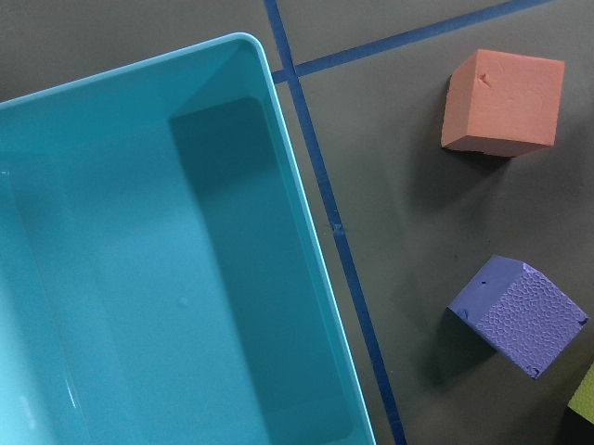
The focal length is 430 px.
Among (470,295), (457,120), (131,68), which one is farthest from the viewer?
(470,295)

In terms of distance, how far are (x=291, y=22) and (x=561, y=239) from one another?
0.292 m

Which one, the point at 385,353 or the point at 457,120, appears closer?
the point at 457,120

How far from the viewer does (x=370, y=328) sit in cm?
36.9

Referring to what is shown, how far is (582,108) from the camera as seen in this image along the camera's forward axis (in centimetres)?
36.2

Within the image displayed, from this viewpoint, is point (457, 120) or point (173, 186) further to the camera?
point (173, 186)

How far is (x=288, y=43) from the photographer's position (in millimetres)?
359

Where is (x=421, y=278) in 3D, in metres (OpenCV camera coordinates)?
(0.106, 0.046, 0.367)

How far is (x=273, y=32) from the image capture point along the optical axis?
1.176 ft

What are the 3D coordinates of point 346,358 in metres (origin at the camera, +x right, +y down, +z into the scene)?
(0.031, 0.084, 0.272)

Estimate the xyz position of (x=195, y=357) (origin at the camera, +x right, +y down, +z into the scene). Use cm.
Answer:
(-8.7, 11.3, 36.8)

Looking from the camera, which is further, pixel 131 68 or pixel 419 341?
pixel 419 341

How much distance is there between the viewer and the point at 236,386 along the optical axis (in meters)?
0.370

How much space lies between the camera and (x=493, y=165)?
363 mm

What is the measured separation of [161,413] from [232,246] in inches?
6.20

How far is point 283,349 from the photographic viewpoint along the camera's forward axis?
0.369 m

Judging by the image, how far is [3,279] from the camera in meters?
0.343

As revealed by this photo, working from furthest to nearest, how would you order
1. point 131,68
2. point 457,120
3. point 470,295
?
point 470,295 > point 457,120 > point 131,68

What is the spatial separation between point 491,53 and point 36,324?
41.1 centimetres

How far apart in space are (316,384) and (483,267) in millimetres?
173

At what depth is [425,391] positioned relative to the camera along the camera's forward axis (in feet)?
1.218

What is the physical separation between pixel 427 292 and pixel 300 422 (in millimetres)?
156

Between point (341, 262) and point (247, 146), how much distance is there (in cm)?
12.6
